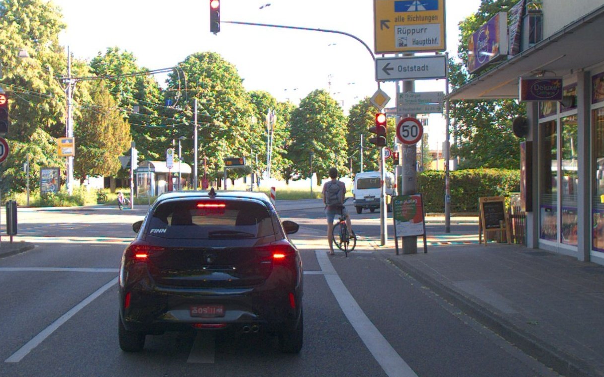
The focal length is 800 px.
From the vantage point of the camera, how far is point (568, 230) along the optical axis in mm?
15473

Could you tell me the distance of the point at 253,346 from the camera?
7257mm

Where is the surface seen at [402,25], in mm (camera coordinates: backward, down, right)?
(-17754, -3406, 2185)

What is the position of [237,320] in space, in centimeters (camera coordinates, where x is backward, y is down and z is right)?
(-679, 107, -55)

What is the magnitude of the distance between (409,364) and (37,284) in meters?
6.86

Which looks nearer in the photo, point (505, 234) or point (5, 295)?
point (5, 295)

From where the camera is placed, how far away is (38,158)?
58284mm

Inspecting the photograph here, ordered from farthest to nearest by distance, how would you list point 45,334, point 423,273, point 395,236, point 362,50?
point 395,236 > point 362,50 > point 423,273 > point 45,334

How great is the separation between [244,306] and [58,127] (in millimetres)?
60252

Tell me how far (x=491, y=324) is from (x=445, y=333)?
0.85 metres

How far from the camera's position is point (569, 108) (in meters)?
15.3

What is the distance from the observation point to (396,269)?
14.9 meters

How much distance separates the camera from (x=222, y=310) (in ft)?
22.4

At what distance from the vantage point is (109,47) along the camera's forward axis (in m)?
75.6

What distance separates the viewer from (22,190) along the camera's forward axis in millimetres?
59642

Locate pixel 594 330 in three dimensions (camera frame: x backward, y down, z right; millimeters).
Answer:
(-7920, 1300, 2786)

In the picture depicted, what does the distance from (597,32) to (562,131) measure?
17.0 feet

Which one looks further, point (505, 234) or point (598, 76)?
point (505, 234)

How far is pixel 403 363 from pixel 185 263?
2089mm

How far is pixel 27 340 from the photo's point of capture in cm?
763

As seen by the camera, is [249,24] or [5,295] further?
[249,24]

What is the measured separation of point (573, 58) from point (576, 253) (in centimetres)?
375

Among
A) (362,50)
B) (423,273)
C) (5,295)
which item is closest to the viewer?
(5,295)
